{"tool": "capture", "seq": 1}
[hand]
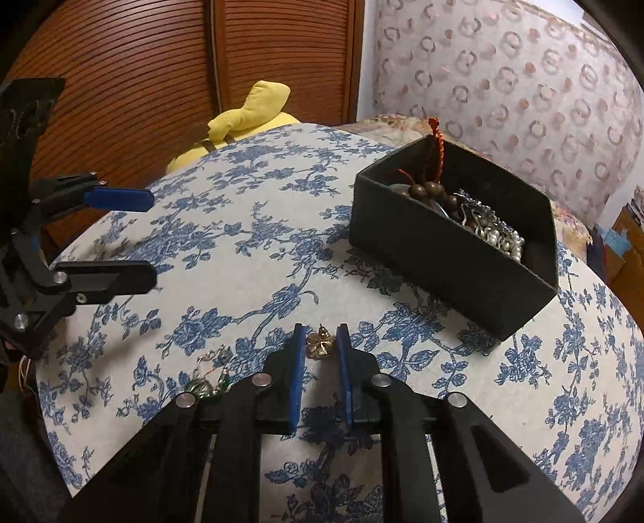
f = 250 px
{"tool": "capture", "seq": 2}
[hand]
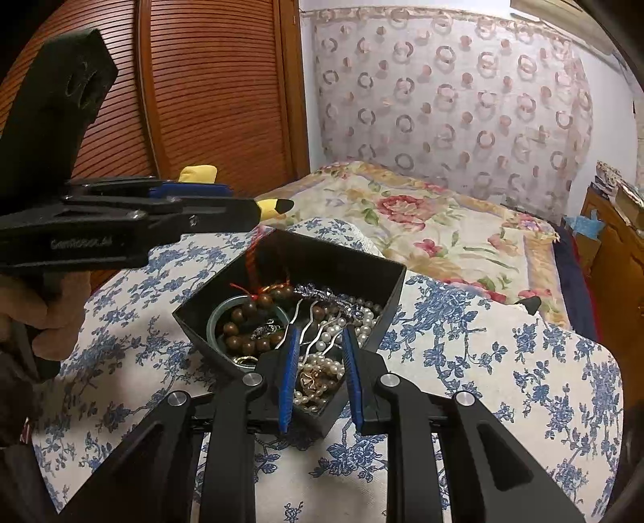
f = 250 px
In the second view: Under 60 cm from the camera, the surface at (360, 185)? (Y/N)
N
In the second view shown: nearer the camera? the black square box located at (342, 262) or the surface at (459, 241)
the black square box located at (342, 262)
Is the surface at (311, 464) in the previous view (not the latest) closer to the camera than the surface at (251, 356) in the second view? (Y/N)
Y
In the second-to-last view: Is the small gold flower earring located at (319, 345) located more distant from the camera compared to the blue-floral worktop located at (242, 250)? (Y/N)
N
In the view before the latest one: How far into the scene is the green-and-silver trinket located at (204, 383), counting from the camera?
approx. 11 cm
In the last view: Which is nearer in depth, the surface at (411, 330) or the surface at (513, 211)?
the surface at (411, 330)
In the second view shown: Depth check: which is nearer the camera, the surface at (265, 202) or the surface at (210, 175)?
the surface at (210, 175)
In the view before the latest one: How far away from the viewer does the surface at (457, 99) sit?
approx. 134 cm
